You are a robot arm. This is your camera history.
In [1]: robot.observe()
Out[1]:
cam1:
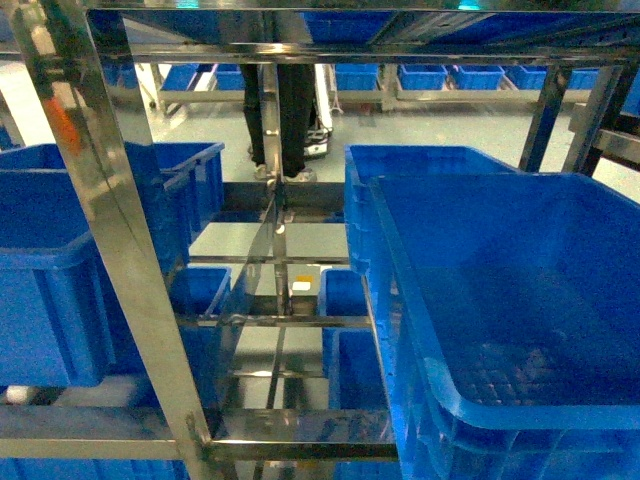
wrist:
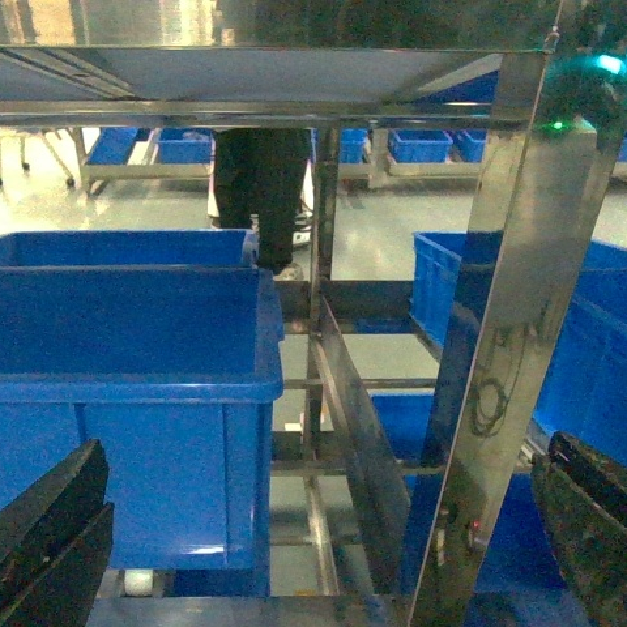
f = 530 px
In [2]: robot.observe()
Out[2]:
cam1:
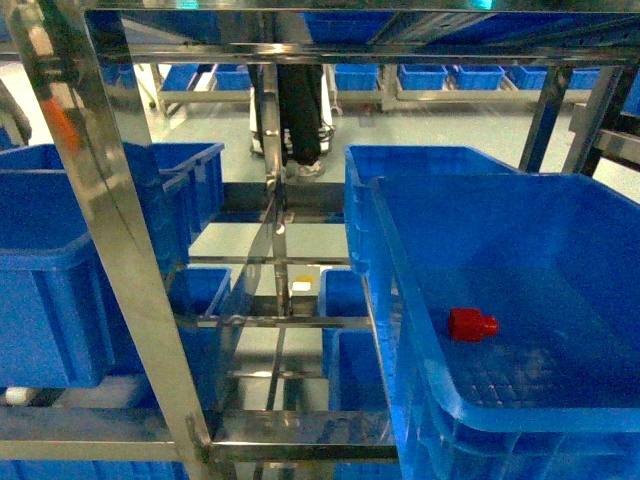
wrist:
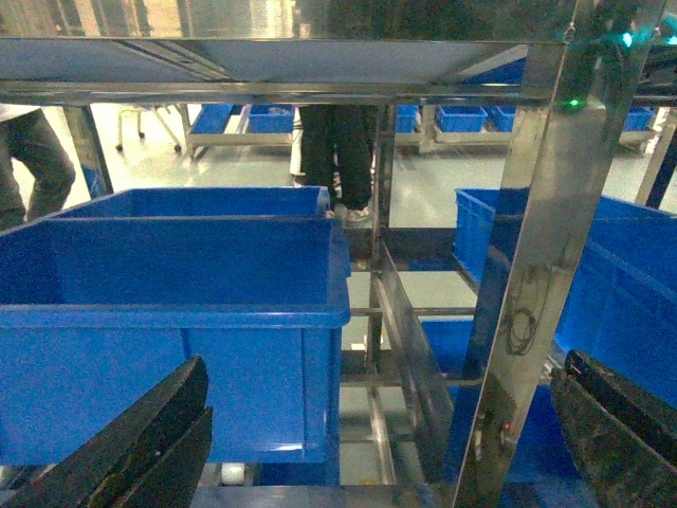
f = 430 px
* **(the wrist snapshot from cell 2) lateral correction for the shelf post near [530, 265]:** Right
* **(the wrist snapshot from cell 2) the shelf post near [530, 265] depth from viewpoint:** 23.4cm
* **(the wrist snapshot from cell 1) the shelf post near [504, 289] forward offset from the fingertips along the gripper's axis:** 12.8cm
